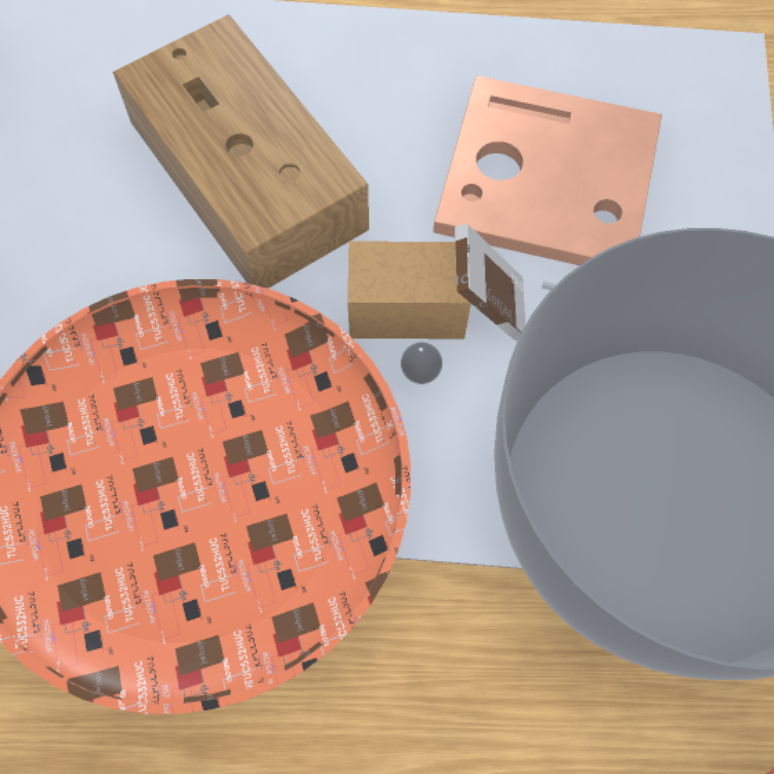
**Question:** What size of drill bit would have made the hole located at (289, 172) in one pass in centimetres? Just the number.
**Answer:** 1.3

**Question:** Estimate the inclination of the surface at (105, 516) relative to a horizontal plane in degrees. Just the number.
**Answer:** 0

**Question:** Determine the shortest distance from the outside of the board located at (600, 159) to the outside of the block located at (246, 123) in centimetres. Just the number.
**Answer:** 4.3

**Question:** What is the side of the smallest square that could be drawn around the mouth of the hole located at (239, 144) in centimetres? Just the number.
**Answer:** 1.8

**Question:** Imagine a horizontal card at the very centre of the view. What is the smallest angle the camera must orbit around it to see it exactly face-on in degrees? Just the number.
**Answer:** 24

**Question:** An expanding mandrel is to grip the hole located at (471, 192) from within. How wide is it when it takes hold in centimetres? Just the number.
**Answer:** 1.4

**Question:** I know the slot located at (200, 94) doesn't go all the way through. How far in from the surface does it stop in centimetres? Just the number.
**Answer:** 2.2

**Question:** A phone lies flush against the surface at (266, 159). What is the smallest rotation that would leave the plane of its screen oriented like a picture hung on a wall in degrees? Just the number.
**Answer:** 90

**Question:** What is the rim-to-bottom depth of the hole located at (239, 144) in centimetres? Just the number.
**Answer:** 1.1

